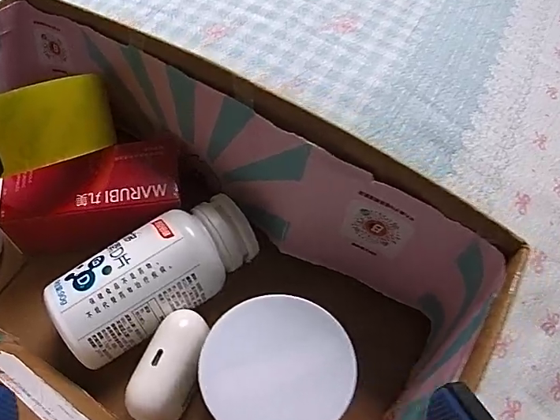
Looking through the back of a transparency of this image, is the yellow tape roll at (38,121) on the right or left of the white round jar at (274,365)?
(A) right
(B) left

A

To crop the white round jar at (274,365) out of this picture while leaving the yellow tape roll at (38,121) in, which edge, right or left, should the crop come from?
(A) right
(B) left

A

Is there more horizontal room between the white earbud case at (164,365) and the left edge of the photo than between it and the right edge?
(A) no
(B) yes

A

